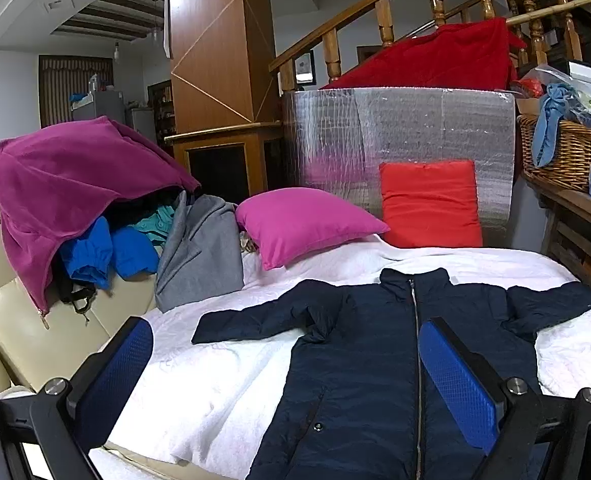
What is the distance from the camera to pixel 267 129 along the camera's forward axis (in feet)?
3.959

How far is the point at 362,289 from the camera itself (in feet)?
2.472

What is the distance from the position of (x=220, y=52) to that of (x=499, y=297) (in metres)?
1.246

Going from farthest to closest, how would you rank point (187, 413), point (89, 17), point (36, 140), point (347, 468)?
point (89, 17)
point (36, 140)
point (187, 413)
point (347, 468)

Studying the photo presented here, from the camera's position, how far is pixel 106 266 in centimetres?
61.3

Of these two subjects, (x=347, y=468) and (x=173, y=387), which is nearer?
(x=347, y=468)

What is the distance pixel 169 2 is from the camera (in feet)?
3.290

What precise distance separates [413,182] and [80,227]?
1131 millimetres

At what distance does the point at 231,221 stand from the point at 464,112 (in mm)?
1002

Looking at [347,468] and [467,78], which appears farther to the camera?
[467,78]

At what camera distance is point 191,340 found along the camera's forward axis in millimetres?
633

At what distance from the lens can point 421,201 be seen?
1.117 m

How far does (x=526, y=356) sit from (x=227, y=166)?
46.22 inches

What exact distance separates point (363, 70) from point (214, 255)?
0.938 metres

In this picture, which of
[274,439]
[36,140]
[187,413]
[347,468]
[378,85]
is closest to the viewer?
[347,468]

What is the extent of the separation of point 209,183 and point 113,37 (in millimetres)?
4620

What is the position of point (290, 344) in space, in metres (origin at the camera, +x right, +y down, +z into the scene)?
(-0.009, 0.213, 0.611)

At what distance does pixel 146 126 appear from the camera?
14.989 feet

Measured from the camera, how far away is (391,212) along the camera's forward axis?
114.2cm

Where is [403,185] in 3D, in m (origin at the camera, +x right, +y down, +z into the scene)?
(0.429, -0.211, 1.173)

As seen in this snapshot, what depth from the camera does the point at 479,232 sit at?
40.82 inches

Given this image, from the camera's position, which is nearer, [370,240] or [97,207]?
[97,207]

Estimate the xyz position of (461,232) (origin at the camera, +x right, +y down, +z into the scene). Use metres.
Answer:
(0.607, -0.024, 1.032)
